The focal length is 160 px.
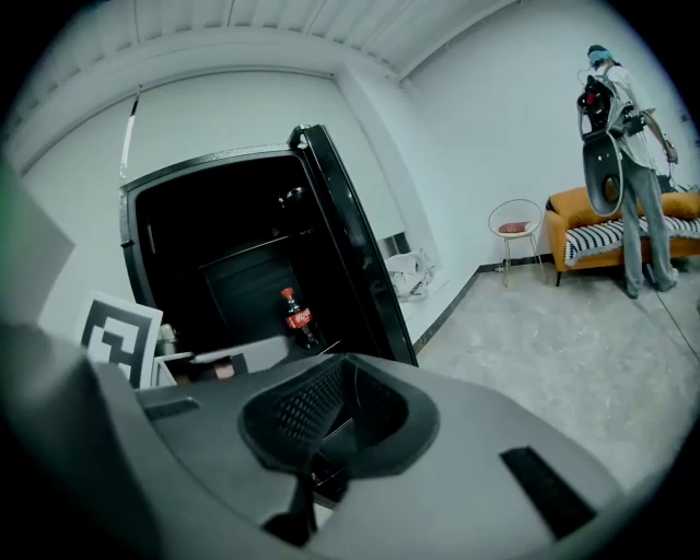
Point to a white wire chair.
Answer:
[514, 236]

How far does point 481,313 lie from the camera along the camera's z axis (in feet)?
3.541

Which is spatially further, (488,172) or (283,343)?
(488,172)

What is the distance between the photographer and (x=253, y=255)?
0.509m

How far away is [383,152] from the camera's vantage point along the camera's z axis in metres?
1.161

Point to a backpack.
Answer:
(616,166)

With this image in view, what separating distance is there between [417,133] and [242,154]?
6.048 feet

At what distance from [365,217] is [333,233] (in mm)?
71

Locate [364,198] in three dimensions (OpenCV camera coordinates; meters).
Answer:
(0.105, -0.569, 1.124)

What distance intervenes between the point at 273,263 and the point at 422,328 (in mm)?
980

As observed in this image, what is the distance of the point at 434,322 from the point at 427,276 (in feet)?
1.191

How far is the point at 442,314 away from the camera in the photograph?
3.873 feet

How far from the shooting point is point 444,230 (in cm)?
129.7

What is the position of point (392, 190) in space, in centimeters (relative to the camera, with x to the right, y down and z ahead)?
(35.1, -72.5, 127.2)

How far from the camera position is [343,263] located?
12.75 inches

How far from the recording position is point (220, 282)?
0.449 metres

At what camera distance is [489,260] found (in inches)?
63.84

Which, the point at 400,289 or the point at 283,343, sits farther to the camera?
the point at 400,289

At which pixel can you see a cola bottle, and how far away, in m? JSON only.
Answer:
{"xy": [294, 318], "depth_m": 0.375}

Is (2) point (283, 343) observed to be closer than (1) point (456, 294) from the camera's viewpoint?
Yes
